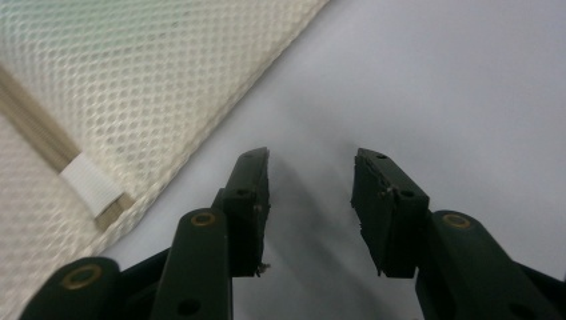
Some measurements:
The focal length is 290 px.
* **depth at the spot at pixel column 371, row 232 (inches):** 3
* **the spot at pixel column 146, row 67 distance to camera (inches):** 5
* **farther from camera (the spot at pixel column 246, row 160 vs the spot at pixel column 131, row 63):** spot at pixel column 131, row 63
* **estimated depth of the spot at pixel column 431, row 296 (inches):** 3
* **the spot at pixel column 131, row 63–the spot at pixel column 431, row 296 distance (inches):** 6
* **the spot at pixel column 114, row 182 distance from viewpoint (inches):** 5
